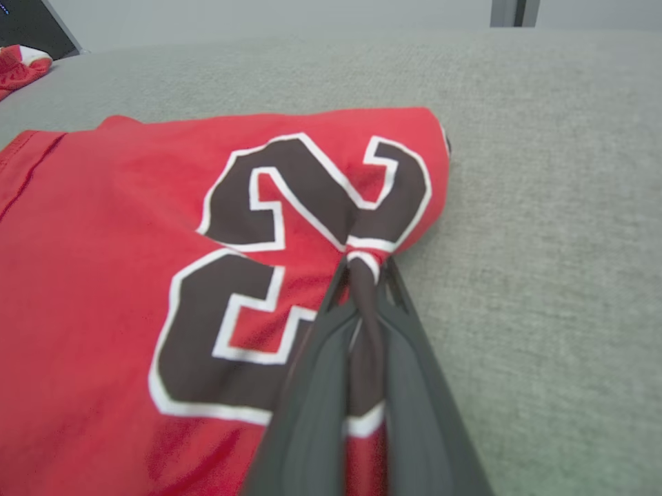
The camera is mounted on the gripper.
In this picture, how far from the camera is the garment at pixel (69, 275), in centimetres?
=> I'd estimate 13.3 cm.
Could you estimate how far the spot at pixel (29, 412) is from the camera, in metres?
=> 0.103 m or so.
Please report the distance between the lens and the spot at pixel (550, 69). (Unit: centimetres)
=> Close to 16.9 cm.
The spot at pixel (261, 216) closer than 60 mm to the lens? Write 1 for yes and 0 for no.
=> 0
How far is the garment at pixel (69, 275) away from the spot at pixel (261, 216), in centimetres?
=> I get 7.9 cm.
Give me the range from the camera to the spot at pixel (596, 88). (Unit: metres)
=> Roughly 0.149 m from the viewpoint.
